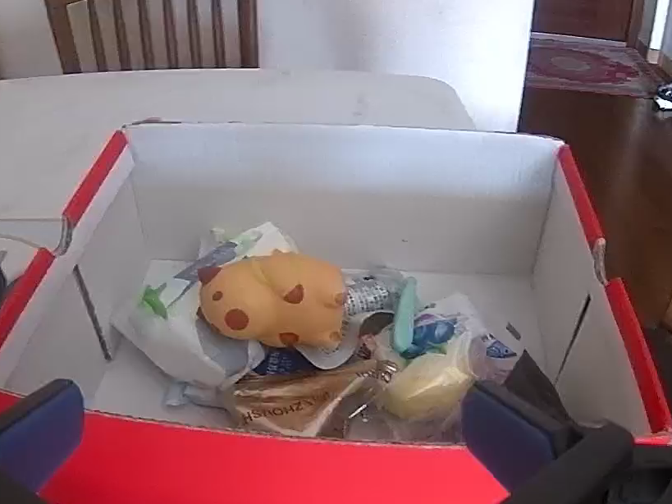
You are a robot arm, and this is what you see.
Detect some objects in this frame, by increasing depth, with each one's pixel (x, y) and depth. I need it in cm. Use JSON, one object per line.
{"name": "brown plastic packet", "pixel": [307, 404], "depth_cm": 27.7}
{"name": "orange toy animal", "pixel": [279, 299], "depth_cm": 29.8}

